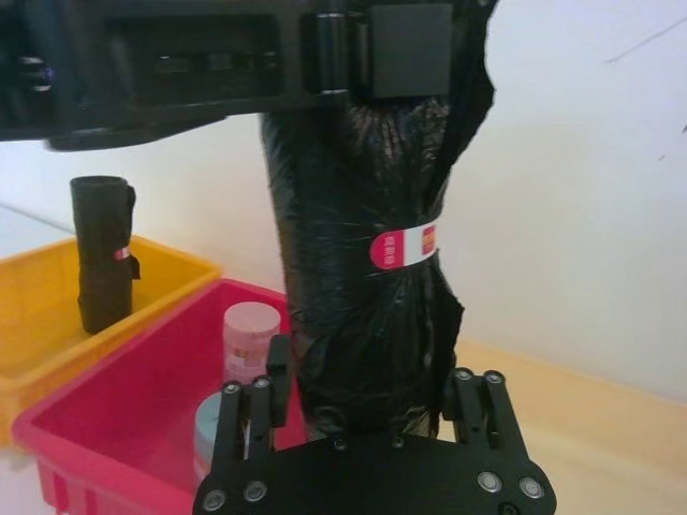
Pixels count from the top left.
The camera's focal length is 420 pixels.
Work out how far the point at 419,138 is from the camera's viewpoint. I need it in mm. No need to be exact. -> 111 mm
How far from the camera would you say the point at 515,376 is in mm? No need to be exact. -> 403 mm
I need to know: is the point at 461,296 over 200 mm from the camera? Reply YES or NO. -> YES
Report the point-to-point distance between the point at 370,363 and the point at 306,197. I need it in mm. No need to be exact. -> 49 mm
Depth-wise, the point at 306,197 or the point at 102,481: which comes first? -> the point at 306,197
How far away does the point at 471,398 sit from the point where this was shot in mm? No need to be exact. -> 125 mm
